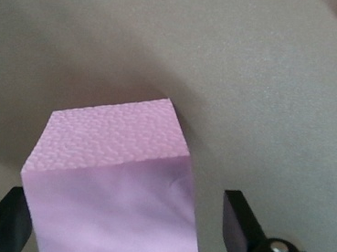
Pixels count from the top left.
vertical aim offset for the pink block @ <112, 200>, gripper frame	Up by 0.022 metres
the pink block @ <112, 200> offset left or right	Left by 0.003 metres
